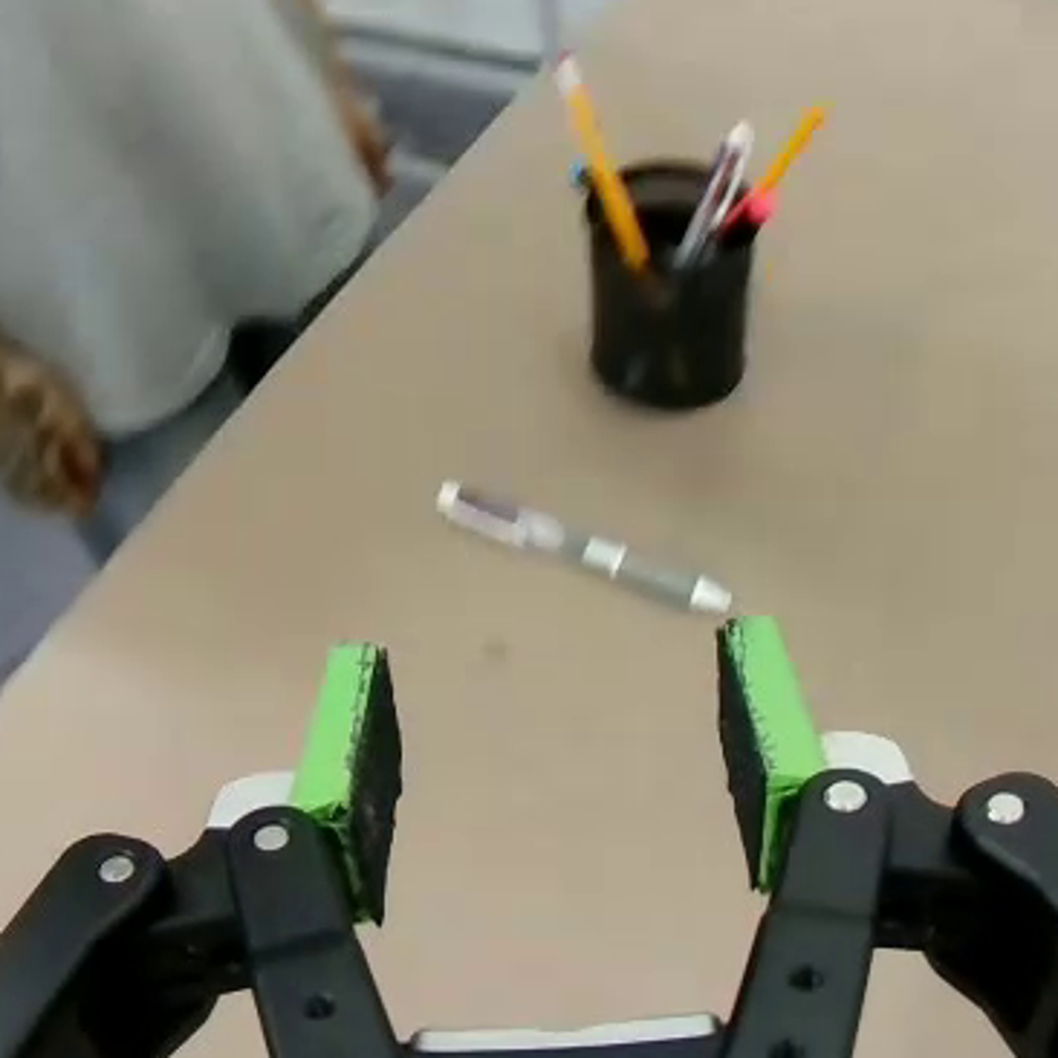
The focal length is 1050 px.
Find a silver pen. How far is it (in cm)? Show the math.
Location: (515, 527)
Endpoints: (439, 498), (732, 604)
Apparent size = √((732 − 439)² + (604 − 498)²) = 312 px
Actual size ≈ 14.1 cm
Depth = focal length × actual size / apparent size = 1050 × 14.1 / 312 = 47.5 cm
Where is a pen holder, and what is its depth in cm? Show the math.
Location: (669, 328)
Endpoints: (672, 163), (672, 409)
Apparent size = 409 − 163 = 246 px
Actual size ≈ 12.4 cm
Depth = focal length × actual size / apparent size = 1050 × 12.4 / 246 = 52.9 cm
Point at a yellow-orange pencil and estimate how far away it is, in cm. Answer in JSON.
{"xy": [605, 180], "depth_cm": 47.3}
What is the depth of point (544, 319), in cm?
56.7
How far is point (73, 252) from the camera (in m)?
0.606
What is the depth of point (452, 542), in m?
0.473
